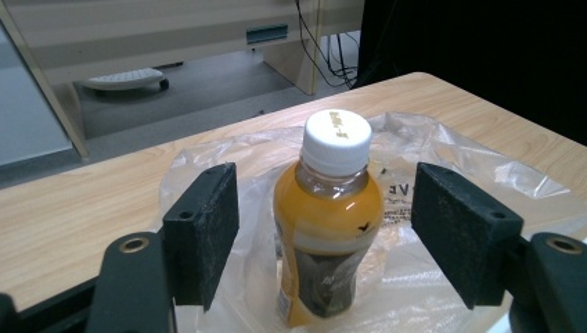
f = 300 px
how far away is the spot at pixel 97,139 from the camera in this shot
(Unit: inches)
About 53.8 inches.

If you stretched a string from the spot at pixel 97,139 straight to the orange juice bottle near 328,222, how long would it be? (Unit: inches)
About 60.6 inches.

Range to the orange juice bottle near 328,222? (Unit: inches)
About 5.4 inches.

What distance separates the spot at pixel 580,168 from the camera? (Unit: inches)
About 14.8 inches.

From the camera, how far is the spot at pixel 191,54? (Unit: inches)
About 50.4 inches.

Tell me how far into the scene the spot at pixel 335,33 sits, measured from the camera. (Unit: inches)
About 62.6 inches.

Tell me if the spot at pixel 218,101 is farther away than the spot at pixel 388,174.
Yes.

i need the depth for the spot at pixel 212,240
(Unit: inches)
About 3.0 inches.

